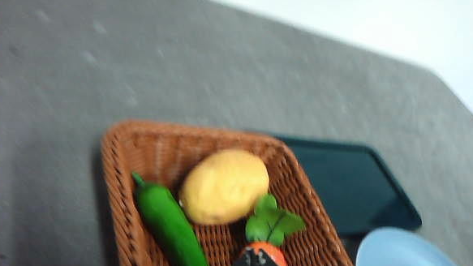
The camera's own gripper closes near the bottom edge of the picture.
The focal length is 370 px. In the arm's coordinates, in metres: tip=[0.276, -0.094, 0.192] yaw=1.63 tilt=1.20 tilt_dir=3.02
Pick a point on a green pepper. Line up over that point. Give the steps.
Green pepper: at (165, 219)
Spot straight below the gripper: below the image
Offset right in the image ~ -0.018 m
Offset up in the image ~ 0.118 m
Image right, in the arm's axes = (cos(yaw), sin(yaw)) = (cos(1.63), sin(1.63)) = (-0.059, 0.998)
Image up, in the arm's axes = (-sin(yaw), cos(yaw)) = (-0.998, -0.059)
Move = offset right * image right + offset up * image up = -0.018 * (-0.059, 0.998) + 0.118 * (-0.998, -0.059) = (-0.117, -0.025) m
Target = tip + move = (0.276, -0.094) + (-0.117, -0.025) = (0.159, -0.119) m
Distance to move = sqrt((-0.117)**2 + (-0.025)**2) = 0.120 m
Lined up before the move (within 0.02 m)? 0.120 >= 0.02, so no
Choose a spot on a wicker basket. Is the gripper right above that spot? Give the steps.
Wicker basket: at (163, 152)
Spot straight below the gripper: below the image
Offset right in the image ~ -0.034 m
Offset up in the image ~ 0.191 m
Image right, in the arm's axes = (cos(yaw), sin(yaw)) = (cos(1.63), sin(1.63)) = (-0.059, 0.998)
Image up, in the arm's axes = (-sin(yaw), cos(yaw)) = (-0.998, -0.059)
Move = offset right * image right + offset up * image up = -0.034 * (-0.059, 0.998) + 0.191 * (-0.998, -0.059) = (-0.189, -0.045) m
Target = tip + move = (0.276, -0.094) + (-0.189, -0.045) = (0.087, -0.139) m
Distance to move = sqrt((-0.189)**2 + (-0.045)**2) = 0.194 m
Lined up (within 0.02 m)? 0.194 >= 0.02, so no
